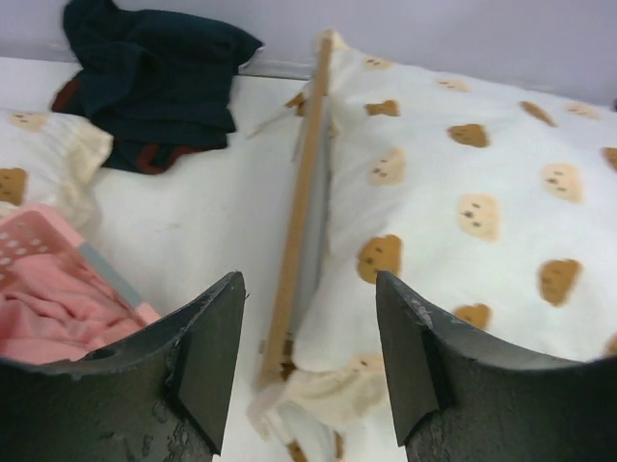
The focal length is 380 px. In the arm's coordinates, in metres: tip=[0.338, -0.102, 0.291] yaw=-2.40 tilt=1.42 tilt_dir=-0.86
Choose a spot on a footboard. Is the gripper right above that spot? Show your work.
Footboard: at (301, 221)
Going straight down, the gripper lands at: (265, 357)
Error right in the picture ≈ 0.023 m
Error up in the picture ≈ 0.111 m
Picture right, in the arm's axes = (cos(yaw), sin(yaw)) = (cos(-2.40), sin(-2.40)) = (-0.737, -0.675)
Picture up, in the arm's axes = (-sin(yaw), cos(yaw)) = (0.675, -0.737)
Move = error right · picture right + error up · picture up = 0.023 · (-0.737, -0.675) + 0.111 · (0.675, -0.737) = (0.058, -0.097) m
Target = tip + move = (0.338, -0.102) + (0.058, -0.097) = (0.396, -0.199) m
Length of the move = √(0.058² + (-0.097)²) = 0.113 m
Lined up (within 0.02 m)? 0.113 ≥ 0.02, so no
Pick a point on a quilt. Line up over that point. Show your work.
Quilt: at (463, 173)
Going straight down, the gripper lands at: (265, 357)
Error right in the picture ≈ 0.137 m
Error up in the picture ≈ 0.127 m
Picture right, in the arm's axes = (cos(yaw), sin(yaw)) = (cos(-2.40), sin(-2.40)) = (-0.737, -0.675)
Picture up, in the arm's axes = (-sin(yaw), cos(yaw)) = (0.675, -0.737)
Move = error right · picture right + error up · picture up = 0.137 · (-0.737, -0.675) + 0.127 · (0.675, -0.737) = (-0.015, -0.186) m
Target = tip + move = (0.338, -0.102) + (-0.015, -0.186) = (0.323, -0.288) m
Length of the move = √((-0.015)² + (-0.186)²) = 0.187 m
Lined up to begin with (within 0.02 m)? 0.187 ≥ 0.02, so no
